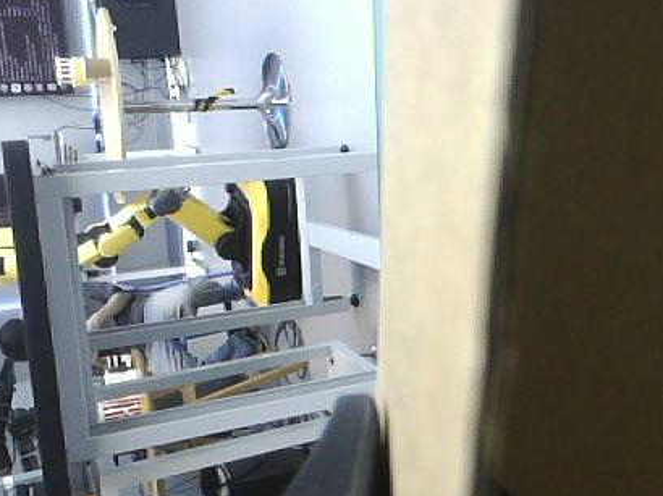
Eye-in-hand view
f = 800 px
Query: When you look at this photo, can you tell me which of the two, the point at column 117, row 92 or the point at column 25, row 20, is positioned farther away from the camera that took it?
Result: The point at column 25, row 20.
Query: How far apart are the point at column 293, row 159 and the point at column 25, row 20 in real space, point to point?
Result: ~452cm.
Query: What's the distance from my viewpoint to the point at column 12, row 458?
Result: ~246cm.
